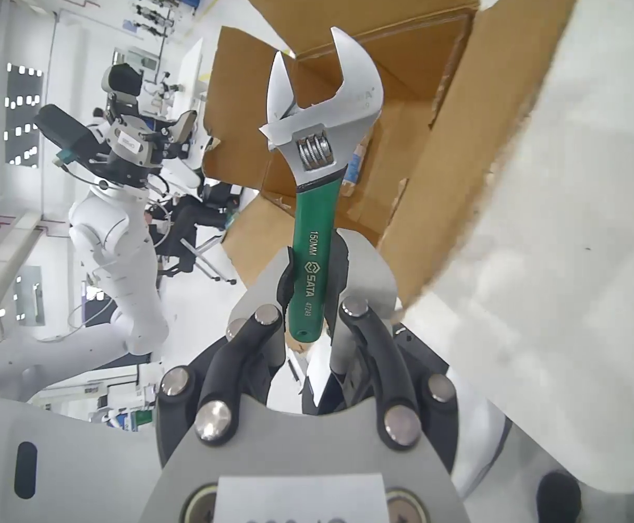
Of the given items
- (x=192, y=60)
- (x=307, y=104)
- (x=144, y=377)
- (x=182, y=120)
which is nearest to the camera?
(x=182, y=120)

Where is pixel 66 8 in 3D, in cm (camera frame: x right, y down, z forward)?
(-572.7, -578.4, 459.8)

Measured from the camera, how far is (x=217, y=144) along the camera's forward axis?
402 mm

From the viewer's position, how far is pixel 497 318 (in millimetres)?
300

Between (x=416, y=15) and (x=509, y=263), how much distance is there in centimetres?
28.4

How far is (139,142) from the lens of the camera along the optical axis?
1.128ft

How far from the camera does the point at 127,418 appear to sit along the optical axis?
15.536 ft

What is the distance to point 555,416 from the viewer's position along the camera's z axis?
249 millimetres

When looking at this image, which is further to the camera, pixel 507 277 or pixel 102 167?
pixel 102 167

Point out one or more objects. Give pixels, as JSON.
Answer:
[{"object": "wrench", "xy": [316, 136]}]

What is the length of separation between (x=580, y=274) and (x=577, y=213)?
2.48 inches

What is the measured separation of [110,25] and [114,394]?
336.99 inches

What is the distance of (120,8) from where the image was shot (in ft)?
16.543

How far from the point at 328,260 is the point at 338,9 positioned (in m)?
0.320

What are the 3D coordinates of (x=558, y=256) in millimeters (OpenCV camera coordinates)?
(258, -4, 255)

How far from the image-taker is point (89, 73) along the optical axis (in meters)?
5.522

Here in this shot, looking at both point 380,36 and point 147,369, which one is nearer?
point 380,36

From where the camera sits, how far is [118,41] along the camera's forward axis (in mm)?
5500
